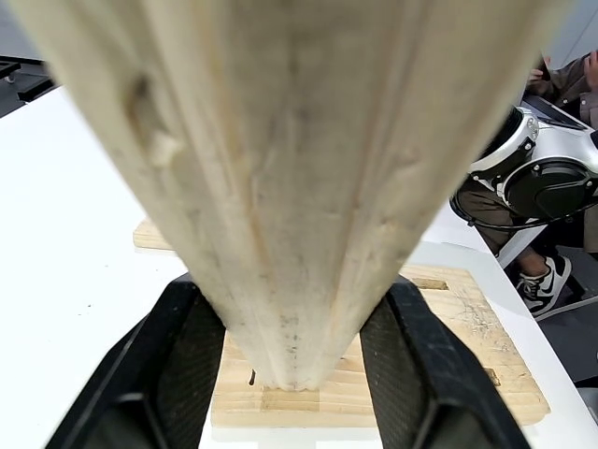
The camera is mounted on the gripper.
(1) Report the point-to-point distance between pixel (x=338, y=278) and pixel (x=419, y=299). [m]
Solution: 0.023 m
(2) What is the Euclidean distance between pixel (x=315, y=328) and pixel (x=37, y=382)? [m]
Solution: 0.222 m
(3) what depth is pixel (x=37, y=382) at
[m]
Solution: 0.186 m
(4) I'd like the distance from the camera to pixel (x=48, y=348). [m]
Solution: 0.201 m
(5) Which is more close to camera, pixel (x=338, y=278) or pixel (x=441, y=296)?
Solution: Pixel (x=338, y=278)
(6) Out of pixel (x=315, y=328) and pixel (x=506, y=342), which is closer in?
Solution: Pixel (x=315, y=328)
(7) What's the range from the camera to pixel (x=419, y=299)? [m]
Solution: 0.066 m
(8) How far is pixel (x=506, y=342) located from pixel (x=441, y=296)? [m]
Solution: 0.054 m
